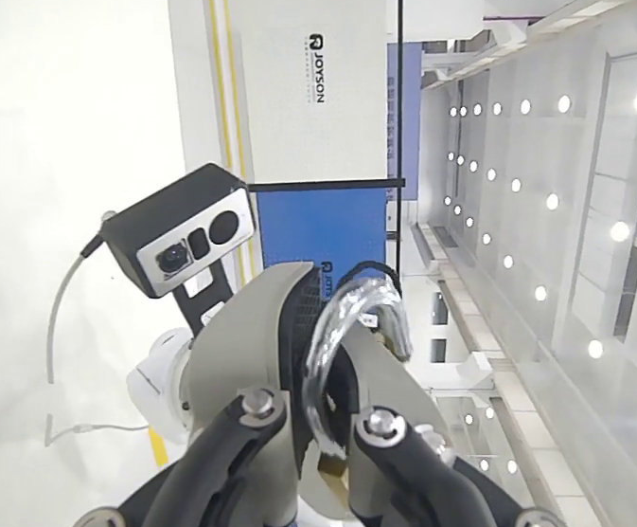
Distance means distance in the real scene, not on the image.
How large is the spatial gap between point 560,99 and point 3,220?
7745 millimetres

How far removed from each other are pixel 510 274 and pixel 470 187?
5.567 feet

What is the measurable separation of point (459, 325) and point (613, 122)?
11.531ft

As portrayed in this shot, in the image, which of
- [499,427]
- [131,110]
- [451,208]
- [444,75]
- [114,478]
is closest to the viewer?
[114,478]

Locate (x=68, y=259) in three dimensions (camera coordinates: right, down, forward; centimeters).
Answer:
(-22.1, -0.4, 40.4)

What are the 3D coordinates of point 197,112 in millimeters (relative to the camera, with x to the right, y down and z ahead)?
(-708, -879, 2758)

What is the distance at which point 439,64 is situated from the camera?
24.611 feet

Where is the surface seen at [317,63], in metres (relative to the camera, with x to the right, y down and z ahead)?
(-0.005, -1.284, 3.048)

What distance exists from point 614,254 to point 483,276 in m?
2.32

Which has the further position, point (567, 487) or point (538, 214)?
point (538, 214)

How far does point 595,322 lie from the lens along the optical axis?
20.139 feet

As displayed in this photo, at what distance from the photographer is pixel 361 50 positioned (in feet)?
9.82

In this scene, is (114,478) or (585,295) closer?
(114,478)

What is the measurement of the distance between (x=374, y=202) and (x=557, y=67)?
16.937 ft

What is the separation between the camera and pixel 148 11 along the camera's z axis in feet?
1.84

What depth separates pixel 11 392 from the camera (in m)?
0.33

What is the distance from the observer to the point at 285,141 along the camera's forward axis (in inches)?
127.93

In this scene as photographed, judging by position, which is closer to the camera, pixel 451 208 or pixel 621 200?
pixel 621 200

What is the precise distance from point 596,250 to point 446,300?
2.29m

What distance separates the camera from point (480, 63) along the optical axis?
23.987 feet

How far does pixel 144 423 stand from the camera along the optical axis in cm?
55.0

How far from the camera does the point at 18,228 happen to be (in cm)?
34.3

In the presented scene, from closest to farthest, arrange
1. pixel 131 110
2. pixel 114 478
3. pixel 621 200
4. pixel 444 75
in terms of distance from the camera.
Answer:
pixel 114 478, pixel 131 110, pixel 621 200, pixel 444 75
